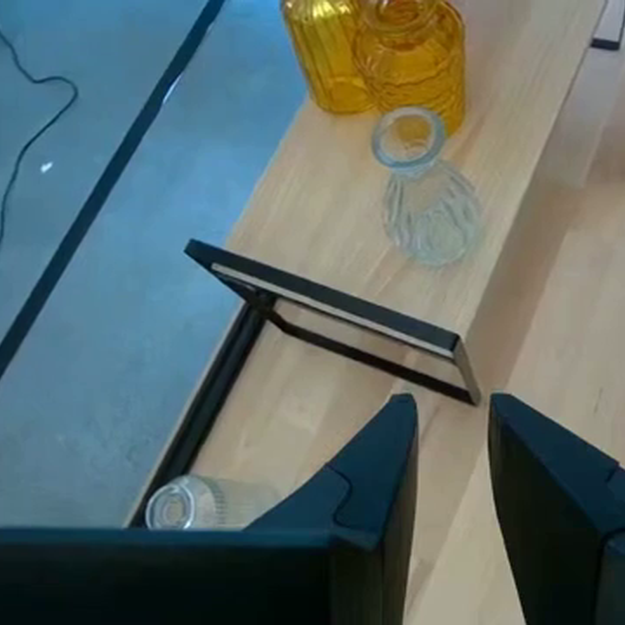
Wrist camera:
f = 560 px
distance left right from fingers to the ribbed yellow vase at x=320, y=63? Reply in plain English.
To line the gripper up with the ribbed yellow vase at x=320, y=63, it needs to move 64 mm left.
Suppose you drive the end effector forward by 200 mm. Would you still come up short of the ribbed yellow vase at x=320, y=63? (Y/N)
Y.
